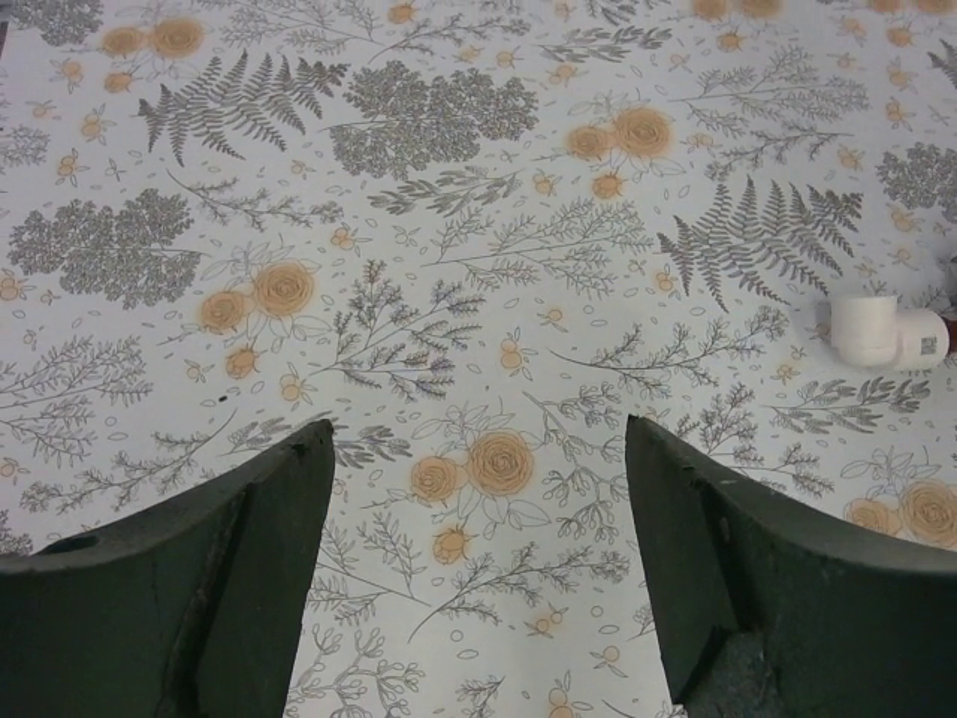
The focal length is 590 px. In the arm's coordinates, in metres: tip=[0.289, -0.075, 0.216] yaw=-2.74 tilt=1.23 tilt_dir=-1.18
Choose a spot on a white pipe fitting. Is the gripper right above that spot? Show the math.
White pipe fitting: at (875, 335)
Where the gripper would land: (476, 519)
Offset right in the picture ~ 0.242 m
Offset up in the picture ~ 0.102 m
Picture right, in the arm's axes = (cos(yaw), sin(yaw)) = (cos(-2.74), sin(-2.74)) = (-0.920, -0.391)
Picture up, in the arm's axes = (-sin(yaw), cos(yaw)) = (0.391, -0.920)
Move = offset right * picture right + offset up * picture up = 0.242 * (-0.920, -0.391) + 0.102 * (0.391, -0.920) = (-0.183, -0.188) m
Goal = tip + move = (0.289, -0.075) + (-0.183, -0.188) = (0.106, -0.263) m
Distance to move = sqrt((-0.183)**2 + (-0.188)**2) = 0.262 m
Lined up (within 0.02 m)? 0.262 >= 0.02, so no
